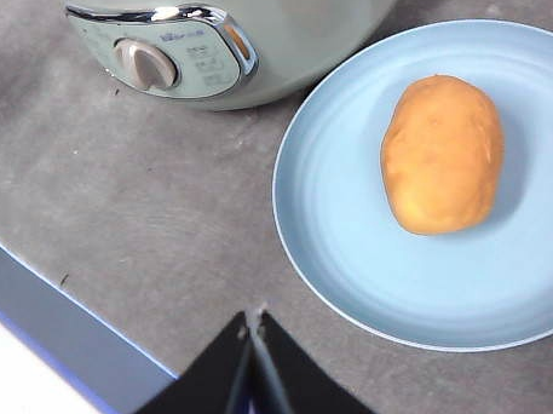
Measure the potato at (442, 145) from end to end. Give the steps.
Physical span ≈ 8.7 cm
Edge pixels: (442, 75), (442, 233)
Span in the image = 233 - 75 = 158 px
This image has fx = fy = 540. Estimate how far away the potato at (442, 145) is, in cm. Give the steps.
Depth = focal length × physical span / span in the image = 540 × 8.7 / 158 = 29.7 cm
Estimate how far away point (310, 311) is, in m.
0.324
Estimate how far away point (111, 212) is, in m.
0.404
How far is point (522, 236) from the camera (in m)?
0.296
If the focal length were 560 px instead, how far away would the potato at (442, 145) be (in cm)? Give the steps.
Depth = focal length × physical span / span in the image = 560 × 8.7 / 158 = 30.8 cm
